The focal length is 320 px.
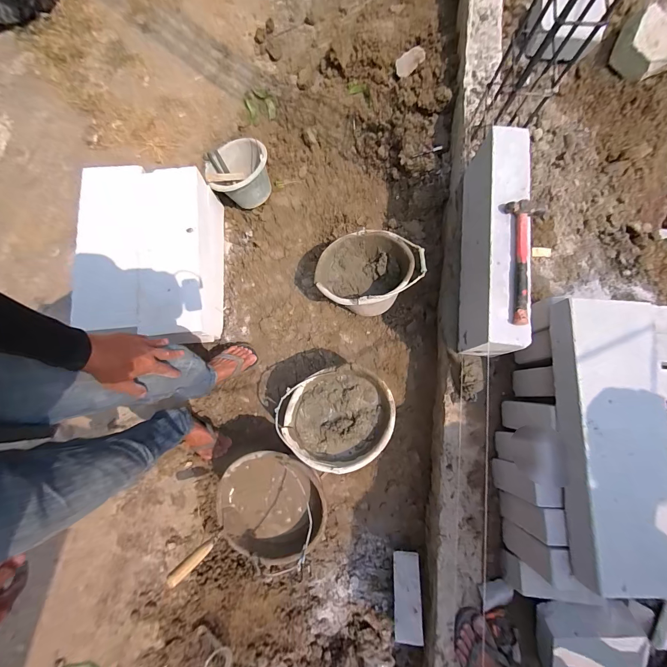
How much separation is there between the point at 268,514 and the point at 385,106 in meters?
1.451

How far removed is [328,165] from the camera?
1.256m

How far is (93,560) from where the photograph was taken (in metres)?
1.019

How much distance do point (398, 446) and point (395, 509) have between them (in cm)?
17.8

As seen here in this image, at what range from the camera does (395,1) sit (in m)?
1.293

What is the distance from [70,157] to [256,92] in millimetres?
783

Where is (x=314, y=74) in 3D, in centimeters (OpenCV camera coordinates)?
(-7.9, -107.1, 132.9)

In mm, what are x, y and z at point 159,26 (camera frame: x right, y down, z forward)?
(-726, -1279, 1336)

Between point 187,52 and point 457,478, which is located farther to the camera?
point 187,52

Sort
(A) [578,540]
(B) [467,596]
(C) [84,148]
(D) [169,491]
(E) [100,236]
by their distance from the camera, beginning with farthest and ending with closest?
(C) [84,148] → (D) [169,491] → (E) [100,236] → (B) [467,596] → (A) [578,540]

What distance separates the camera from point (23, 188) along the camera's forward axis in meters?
1.151

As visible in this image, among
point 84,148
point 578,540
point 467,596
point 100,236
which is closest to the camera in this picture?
point 578,540

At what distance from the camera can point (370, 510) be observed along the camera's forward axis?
959 millimetres

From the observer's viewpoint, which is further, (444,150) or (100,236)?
(444,150)

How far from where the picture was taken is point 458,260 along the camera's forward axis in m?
0.929

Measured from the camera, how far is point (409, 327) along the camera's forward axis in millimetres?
1089

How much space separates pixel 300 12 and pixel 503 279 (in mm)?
1551

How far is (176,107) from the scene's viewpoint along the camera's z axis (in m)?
1.341

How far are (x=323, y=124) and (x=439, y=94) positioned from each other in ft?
1.469

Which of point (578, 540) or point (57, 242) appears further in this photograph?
point (57, 242)

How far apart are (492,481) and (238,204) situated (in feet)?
4.128

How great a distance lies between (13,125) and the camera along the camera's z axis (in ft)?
3.838

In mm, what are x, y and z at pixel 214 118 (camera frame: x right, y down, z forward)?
(-506, -913, 1361)
